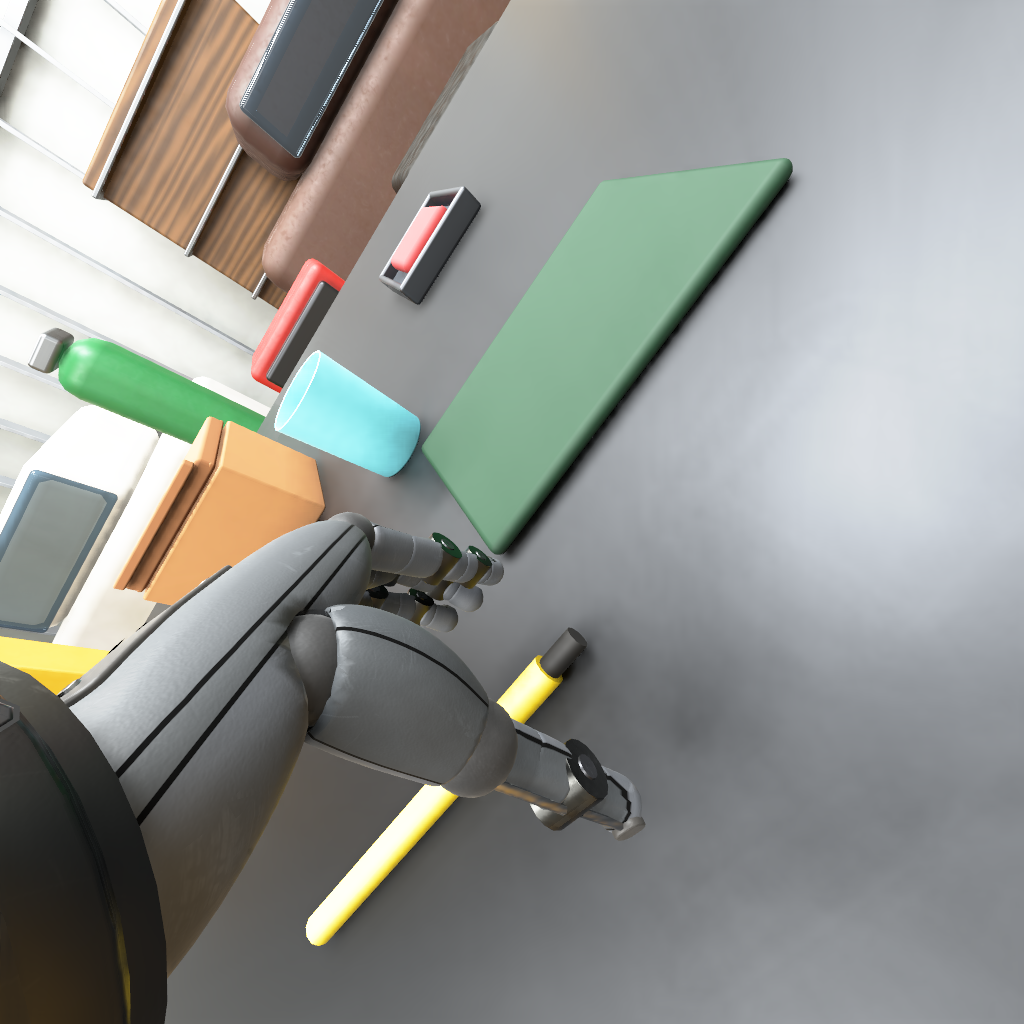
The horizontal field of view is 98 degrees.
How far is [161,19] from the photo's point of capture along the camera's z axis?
232.0 cm

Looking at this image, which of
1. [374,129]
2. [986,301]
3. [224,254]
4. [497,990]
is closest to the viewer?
[986,301]

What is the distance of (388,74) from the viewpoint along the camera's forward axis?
84.35 inches

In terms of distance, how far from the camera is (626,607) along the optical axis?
17.0 cm

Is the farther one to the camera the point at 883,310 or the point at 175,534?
the point at 175,534

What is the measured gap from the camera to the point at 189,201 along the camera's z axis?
106.40 inches

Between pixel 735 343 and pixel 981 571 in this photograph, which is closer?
pixel 981 571

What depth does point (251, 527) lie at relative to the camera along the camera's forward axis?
0.428m

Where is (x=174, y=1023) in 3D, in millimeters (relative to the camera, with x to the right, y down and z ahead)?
(-220, 334, 287)

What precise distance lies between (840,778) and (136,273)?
174.83 inches

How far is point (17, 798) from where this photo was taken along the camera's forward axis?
35 millimetres

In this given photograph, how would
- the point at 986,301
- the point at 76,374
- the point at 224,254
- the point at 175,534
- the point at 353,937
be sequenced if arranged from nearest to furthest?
1. the point at 986,301
2. the point at 353,937
3. the point at 175,534
4. the point at 76,374
5. the point at 224,254

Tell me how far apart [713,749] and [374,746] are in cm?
10.7

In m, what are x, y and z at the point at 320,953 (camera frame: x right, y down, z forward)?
(-0.094, 0.218, 0.217)

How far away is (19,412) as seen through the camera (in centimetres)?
323.0

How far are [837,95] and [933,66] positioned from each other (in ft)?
0.112

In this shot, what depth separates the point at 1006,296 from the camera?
0.124 metres

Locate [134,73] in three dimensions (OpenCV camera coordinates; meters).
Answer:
(-2.034, -2.362, 2.371)

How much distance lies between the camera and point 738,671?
0.445 ft

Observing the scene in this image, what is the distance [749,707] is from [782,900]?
4.4 centimetres

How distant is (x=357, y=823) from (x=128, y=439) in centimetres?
352.8

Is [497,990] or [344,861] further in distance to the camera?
[344,861]

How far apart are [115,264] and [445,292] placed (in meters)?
4.036
